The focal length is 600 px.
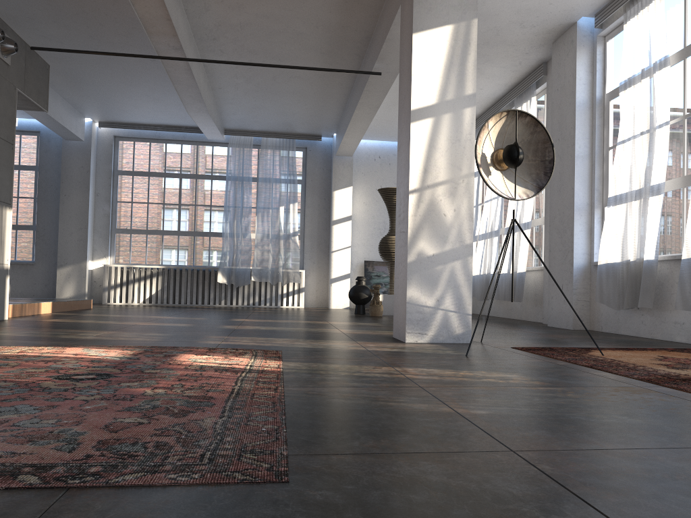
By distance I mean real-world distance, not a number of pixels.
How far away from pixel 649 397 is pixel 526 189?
8.31ft

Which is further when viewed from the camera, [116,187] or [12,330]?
[116,187]

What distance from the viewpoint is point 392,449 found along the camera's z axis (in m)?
1.67

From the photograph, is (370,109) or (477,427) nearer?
(477,427)

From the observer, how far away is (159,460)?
1.50 metres

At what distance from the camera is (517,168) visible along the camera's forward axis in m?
4.96

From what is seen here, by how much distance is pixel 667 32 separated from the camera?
6432 mm

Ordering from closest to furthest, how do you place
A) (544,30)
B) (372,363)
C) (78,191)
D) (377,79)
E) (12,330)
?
(372,363) → (12,330) → (544,30) → (377,79) → (78,191)

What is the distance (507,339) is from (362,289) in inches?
208

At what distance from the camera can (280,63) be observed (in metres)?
9.40

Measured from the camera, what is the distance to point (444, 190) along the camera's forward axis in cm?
522

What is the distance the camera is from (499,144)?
4916 mm

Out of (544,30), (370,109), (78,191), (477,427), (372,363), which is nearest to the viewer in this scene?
(477,427)

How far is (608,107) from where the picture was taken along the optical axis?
7534mm

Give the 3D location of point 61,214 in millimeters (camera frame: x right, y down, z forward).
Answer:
(-6623, -1238, 12769)

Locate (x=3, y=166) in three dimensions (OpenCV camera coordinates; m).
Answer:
(-4.16, -1.20, 6.75)

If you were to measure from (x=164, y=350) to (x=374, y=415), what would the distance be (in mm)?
2214

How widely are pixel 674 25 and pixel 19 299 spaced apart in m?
9.94

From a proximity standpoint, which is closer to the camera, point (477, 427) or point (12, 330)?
point (477, 427)

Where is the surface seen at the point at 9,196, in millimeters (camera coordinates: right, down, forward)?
(-4191, -876, 6933)

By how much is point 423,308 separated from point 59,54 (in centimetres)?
760

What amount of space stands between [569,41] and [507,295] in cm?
399

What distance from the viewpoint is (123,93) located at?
1104 cm
